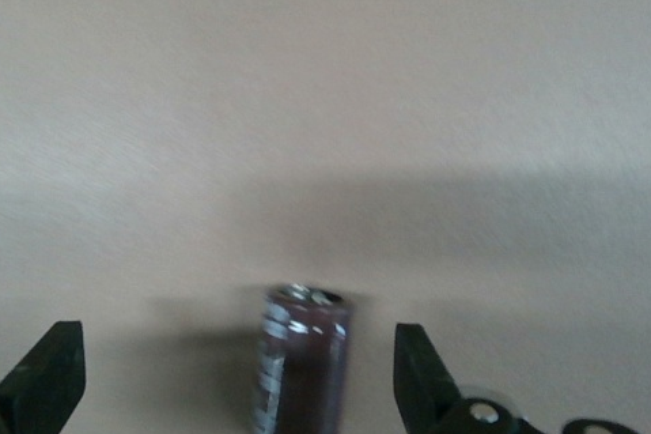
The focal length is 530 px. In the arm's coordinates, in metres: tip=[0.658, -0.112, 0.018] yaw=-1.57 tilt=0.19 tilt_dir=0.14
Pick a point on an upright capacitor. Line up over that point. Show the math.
Upright capacitor: at (301, 378)
Where the gripper would land: (245, 333)
Error right in the image ≈ 0.019 m
Error up in the image ≈ -0.008 m
Image right, in the arm's axes = (cos(yaw), sin(yaw)) = (cos(-1.57), sin(-1.57)) = (0.001, -1.000)
Image up, in the arm's axes = (-sin(yaw), cos(yaw)) = (1.000, 0.001)
Move = error right · image right + error up · image up = 0.019 · (0.001, -1.000) + (-0.008) · (1.000, 0.001) = (-0.008, -0.019) m
New position = tip + move = (0.658, -0.112) + (-0.008, -0.019) = (0.650, -0.131) m
Length of the move = √((-0.008)² + (-0.019)²) = 0.021 m
Lined up to begin with (within 0.02 m)? 0.021 ≥ 0.02, so no
